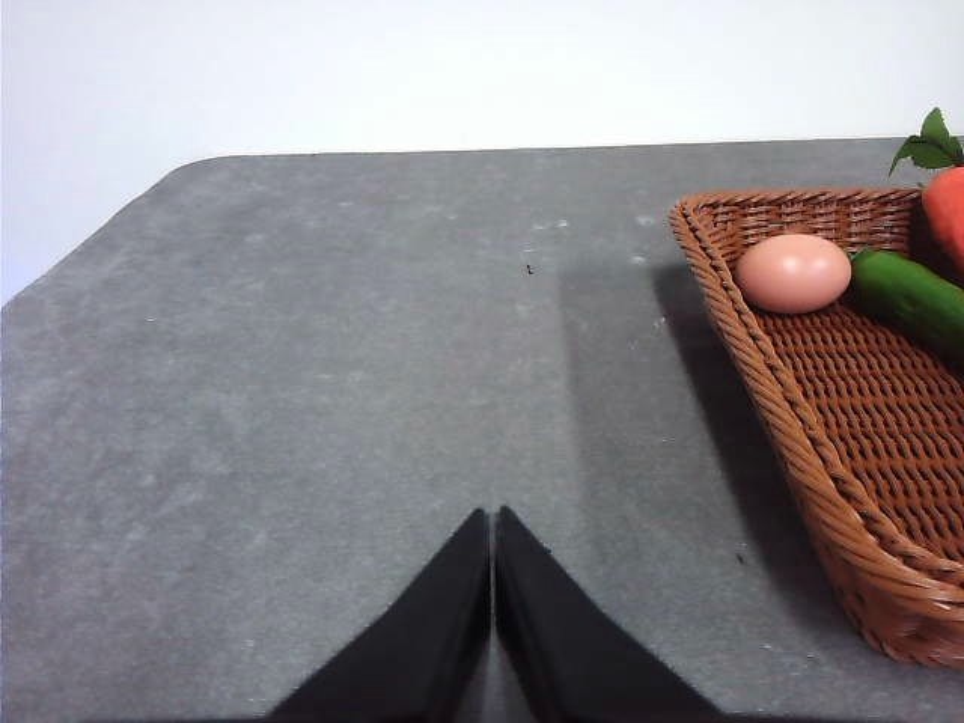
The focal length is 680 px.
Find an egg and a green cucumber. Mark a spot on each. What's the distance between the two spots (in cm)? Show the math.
Egg: pixel (794, 271), depth ≈ 36.4 cm
Green cucumber: pixel (898, 292), depth ≈ 35.5 cm
Offset in the image plane ≈ 5.1 cm
Depth offset = 36.4 − 35.5 = 0.9 cm
Straight-line distance = √(offset in the image plane² + depth offset²) = √(5.1² + 0.9²) = 5.2 cm
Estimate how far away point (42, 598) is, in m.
0.25
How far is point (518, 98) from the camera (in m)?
0.67
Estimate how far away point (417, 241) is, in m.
0.51
